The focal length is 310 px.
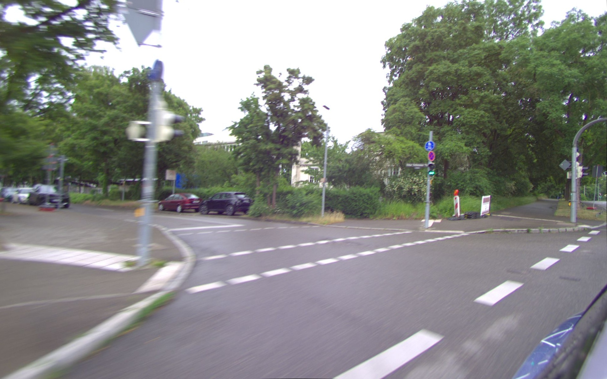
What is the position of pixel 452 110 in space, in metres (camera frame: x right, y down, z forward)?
(11.76, -5.60, 24.18)

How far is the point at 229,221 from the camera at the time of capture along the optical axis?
15.5 metres

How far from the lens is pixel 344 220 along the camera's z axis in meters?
16.4

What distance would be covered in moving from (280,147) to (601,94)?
17728 mm

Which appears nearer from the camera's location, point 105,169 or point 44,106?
point 44,106

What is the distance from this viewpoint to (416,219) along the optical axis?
1606 centimetres

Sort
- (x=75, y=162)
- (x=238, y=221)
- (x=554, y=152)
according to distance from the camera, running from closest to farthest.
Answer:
(x=238, y=221) → (x=554, y=152) → (x=75, y=162)

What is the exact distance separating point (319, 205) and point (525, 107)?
18.1m

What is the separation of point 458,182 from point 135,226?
18.2 m

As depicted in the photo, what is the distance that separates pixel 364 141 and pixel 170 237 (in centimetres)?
1454

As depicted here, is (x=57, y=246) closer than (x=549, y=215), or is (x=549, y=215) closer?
(x=57, y=246)

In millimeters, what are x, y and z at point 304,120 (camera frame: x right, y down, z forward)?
(283, -3174, 15922)

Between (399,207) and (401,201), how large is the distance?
2.43 m

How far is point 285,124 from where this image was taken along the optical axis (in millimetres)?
16793

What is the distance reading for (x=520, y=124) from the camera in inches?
884

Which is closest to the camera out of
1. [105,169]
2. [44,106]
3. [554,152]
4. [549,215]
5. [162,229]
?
[162,229]

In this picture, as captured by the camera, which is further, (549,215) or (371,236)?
(549,215)

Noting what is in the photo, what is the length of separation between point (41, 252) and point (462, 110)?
2266cm

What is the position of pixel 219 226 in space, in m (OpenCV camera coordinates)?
(-3.15, 1.56, 12.40)

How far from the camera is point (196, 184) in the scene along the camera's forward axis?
30794mm

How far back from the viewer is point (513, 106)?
22.5 meters

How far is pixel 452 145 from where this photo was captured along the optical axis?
1927 centimetres

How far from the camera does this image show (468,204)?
674 inches
